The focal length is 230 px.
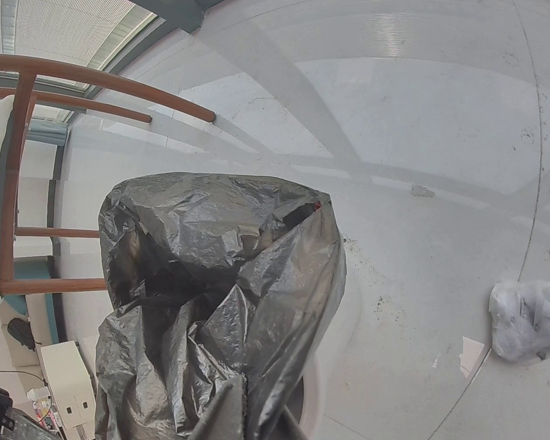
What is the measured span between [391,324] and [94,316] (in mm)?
1492

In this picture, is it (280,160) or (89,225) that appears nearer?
(280,160)

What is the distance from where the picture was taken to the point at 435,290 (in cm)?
26.0

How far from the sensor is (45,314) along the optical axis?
148.4cm

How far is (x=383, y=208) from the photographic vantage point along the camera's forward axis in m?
0.310

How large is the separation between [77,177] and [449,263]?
1.892 meters

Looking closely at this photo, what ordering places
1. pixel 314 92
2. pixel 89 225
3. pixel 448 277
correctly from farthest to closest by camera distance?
pixel 89 225 → pixel 314 92 → pixel 448 277

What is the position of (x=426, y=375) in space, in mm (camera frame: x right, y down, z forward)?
(223, 206, 242)

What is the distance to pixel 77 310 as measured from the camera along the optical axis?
1.263m

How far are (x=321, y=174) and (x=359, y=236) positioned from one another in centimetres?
11.4

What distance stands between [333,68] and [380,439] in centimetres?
62.4

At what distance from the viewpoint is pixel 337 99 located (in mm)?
358

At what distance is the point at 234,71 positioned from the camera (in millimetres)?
489

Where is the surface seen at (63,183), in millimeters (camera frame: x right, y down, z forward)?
(-1924, -442, 1601)

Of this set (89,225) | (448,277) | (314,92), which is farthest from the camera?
(89,225)

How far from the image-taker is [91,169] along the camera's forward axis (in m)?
1.034

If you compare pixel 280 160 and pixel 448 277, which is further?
pixel 280 160

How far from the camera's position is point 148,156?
660 millimetres

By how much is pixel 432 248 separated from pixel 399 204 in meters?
0.073

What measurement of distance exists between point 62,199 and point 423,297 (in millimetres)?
2523

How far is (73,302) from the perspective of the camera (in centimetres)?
134.1

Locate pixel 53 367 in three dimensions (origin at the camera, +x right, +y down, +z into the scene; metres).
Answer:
(-1.663, 1.022, 0.973)

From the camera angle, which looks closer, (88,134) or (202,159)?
(202,159)
